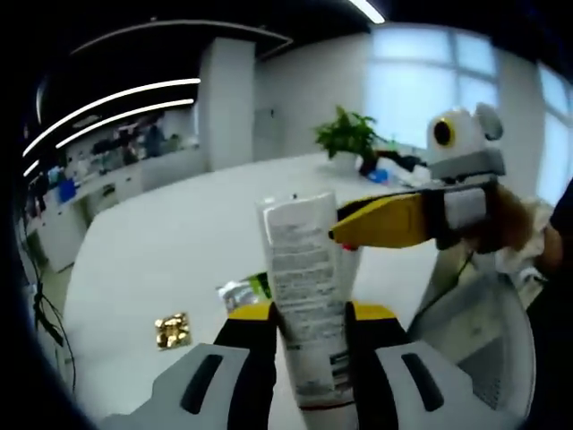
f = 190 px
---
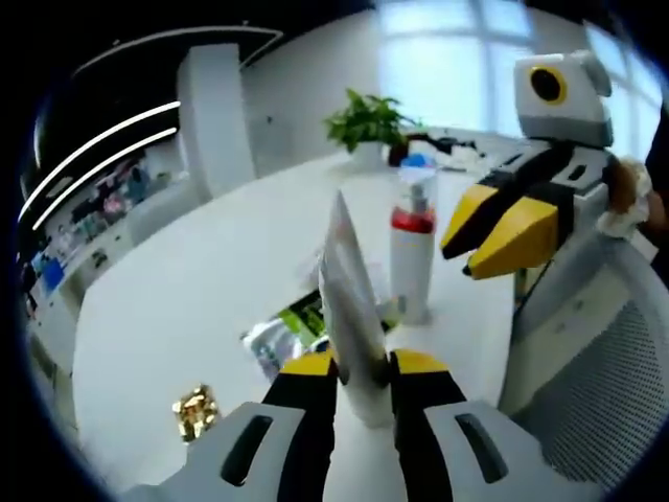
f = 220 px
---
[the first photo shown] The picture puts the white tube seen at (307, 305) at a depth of 9.8 cm.
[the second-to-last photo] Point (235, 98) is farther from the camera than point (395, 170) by 130.2 cm.
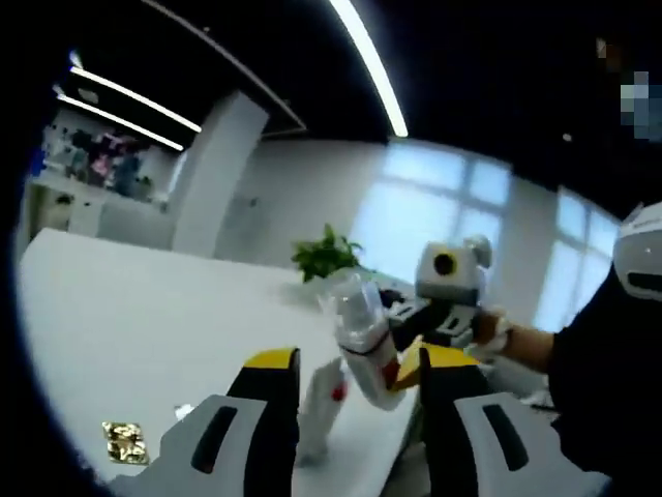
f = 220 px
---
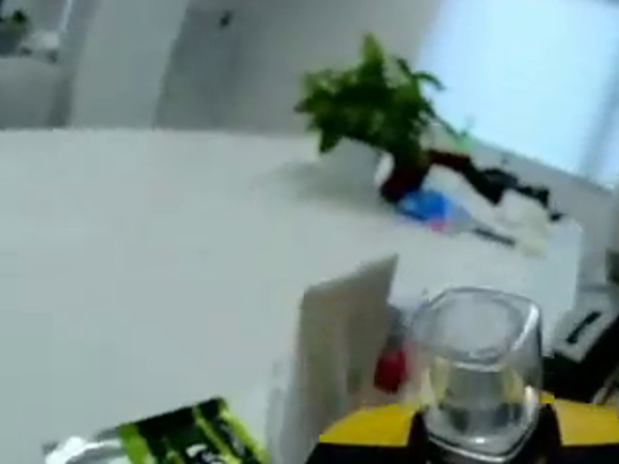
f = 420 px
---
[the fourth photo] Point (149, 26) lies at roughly 238.6 cm from the camera.
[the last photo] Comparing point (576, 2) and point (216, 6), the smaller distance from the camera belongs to point (576, 2).
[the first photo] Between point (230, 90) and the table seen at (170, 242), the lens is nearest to the table seen at (170, 242).
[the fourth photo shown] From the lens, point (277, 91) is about 272.4 cm away.
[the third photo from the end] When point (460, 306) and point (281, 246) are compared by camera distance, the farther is point (281, 246).
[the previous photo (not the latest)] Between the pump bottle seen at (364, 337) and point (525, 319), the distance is 261.4 cm.
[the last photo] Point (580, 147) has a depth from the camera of 177.8 cm.
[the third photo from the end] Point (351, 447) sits 13.5 cm from the camera.
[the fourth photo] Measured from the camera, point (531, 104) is 188.9 cm away.
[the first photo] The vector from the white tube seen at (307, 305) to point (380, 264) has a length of 32.2 cm.
